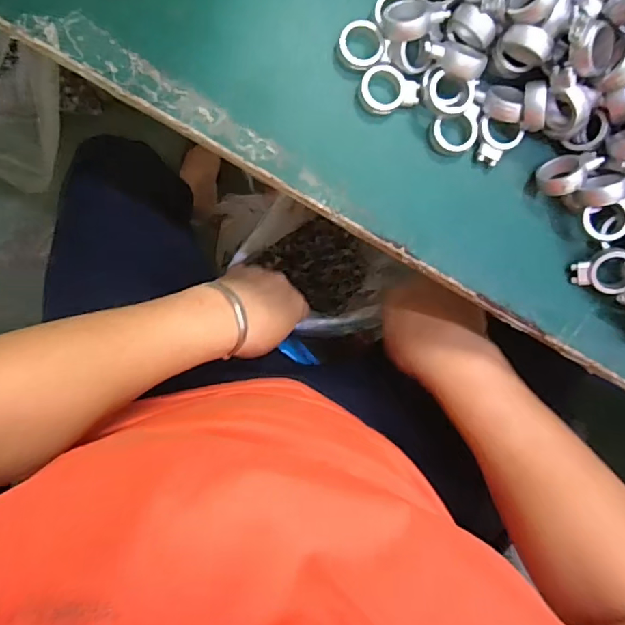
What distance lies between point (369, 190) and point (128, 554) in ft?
0.699

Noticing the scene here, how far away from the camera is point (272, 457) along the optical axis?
0.836 ft

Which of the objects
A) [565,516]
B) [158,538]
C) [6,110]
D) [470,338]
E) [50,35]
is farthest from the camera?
[6,110]

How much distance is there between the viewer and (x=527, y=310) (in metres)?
0.310

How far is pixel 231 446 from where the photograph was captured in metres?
0.248

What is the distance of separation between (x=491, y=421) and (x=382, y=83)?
21.9 cm

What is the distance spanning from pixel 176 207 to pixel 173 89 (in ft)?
1.426

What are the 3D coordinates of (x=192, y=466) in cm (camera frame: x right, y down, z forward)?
(-5.0, 6.3, 21.8)

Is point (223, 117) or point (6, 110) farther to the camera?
point (6, 110)

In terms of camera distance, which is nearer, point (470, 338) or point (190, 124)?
point (190, 124)

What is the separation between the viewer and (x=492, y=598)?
0.729ft

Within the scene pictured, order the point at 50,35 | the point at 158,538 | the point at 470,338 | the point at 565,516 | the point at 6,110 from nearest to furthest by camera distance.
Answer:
the point at 158,538 → the point at 50,35 → the point at 565,516 → the point at 470,338 → the point at 6,110

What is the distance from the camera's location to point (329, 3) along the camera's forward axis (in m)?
0.281

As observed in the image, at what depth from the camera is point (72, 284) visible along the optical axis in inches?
19.96

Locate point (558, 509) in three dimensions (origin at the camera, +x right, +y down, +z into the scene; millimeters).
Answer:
(142, 113, 313)

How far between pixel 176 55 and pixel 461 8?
156mm

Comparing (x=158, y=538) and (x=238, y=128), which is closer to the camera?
(x=158, y=538)

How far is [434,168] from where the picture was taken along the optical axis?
29.6 centimetres

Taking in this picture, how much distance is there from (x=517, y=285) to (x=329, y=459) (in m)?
0.150

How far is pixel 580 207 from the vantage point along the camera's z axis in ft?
0.965

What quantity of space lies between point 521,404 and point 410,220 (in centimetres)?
14.2

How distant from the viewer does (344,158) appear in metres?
0.289

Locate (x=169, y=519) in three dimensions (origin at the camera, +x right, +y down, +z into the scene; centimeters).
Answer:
(-5.0, 7.1, 18.2)
